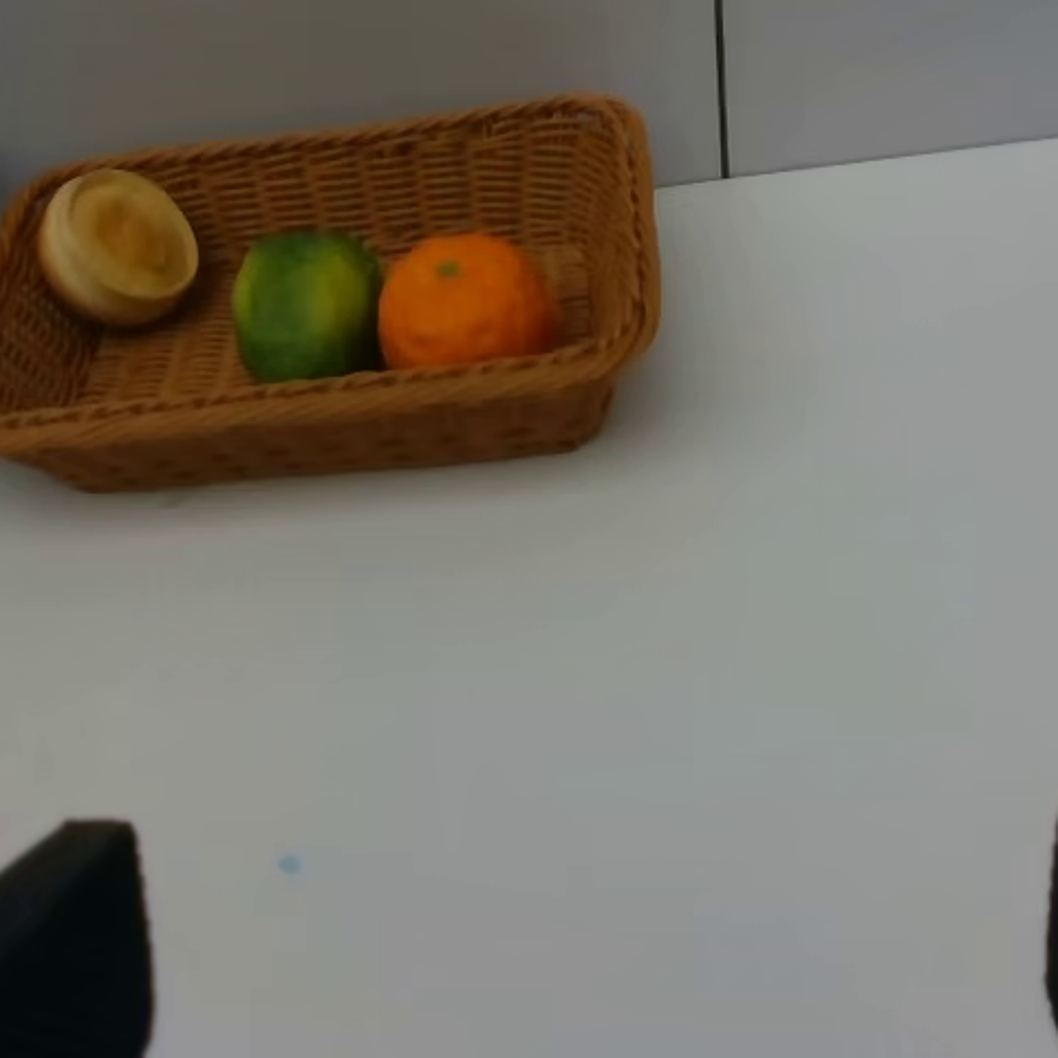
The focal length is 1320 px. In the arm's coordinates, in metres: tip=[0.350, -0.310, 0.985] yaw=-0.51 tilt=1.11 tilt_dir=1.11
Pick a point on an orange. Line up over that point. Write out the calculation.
Orange: pixel (468, 300)
Spot straight below the gripper: below the image
Gap right in the image: about -0.058 m
Gap up in the image: about 0.360 m
Image right, in the arm's axes = (cos(yaw), sin(yaw)) = (cos(-0.51), sin(-0.51)) = (0.873, -0.488)
Image up, in the arm's axes = (-sin(yaw), cos(yaw)) = (0.488, 0.873)
Move = gap right * image right + gap up * image up = -0.058 * (0.873, -0.488) + 0.360 * (0.488, 0.873) = (0.125, 0.343) m
New position = tip + move = (0.350, -0.310) + (0.125, 0.343) = (0.475, 0.033) m
Distance to move = sqrt(0.125^2 + 0.343^2) = 0.365 m
Lined up before moving (within 0.02 m)? 0.365 >= 0.02, so no
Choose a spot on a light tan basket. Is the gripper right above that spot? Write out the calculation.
Light tan basket: pixel (289, 441)
Spot straight below the gripper: below the image
Gap right in the image: about -0.135 m
Gap up in the image: about 0.325 m
Image right, in the arm's axes = (cos(yaw), sin(yaw)) = (cos(-0.51), sin(-0.51)) = (0.873, -0.488)
Image up, in the arm's axes = (-sin(yaw), cos(yaw)) = (0.488, 0.873)
Move = gap right * image right + gap up * image up = -0.135 * (0.873, -0.488) + 0.325 * (0.488, 0.873) = (0.041, 0.350) m
New position = tip + move = (0.350, -0.310) + (0.041, 0.350) = (0.391, 0.040) m
Distance to move = sqrt(0.041^2 + 0.350^2) = 0.352 m
Lined up (within 0.02 m)? 0.352 >= 0.02, so no
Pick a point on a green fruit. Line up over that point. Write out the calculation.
Green fruit: pixel (307, 305)
Spot straight below the gripper: below the image
Gap right in the image: about -0.125 m
Gap up in the image: about 0.370 m
Image right, in the arm's axes = (cos(yaw), sin(yaw)) = (cos(-0.51), sin(-0.51)) = (0.873, -0.488)
Image up, in the arm's axes = (-sin(yaw), cos(yaw)) = (0.488, 0.873)
Move = gap right * image right + gap up * image up = -0.125 * (0.873, -0.488) + 0.370 * (0.488, 0.873) = (0.071, 0.384) m
New position = tip + move = (0.350, -0.310) + (0.071, 0.384) = (0.421, 0.074) m
Distance to move = sqrt(0.071^2 + 0.384^2) = 0.391 m
Lined up before moving (within 0.02 m)? 0.391 >= 0.02, so no
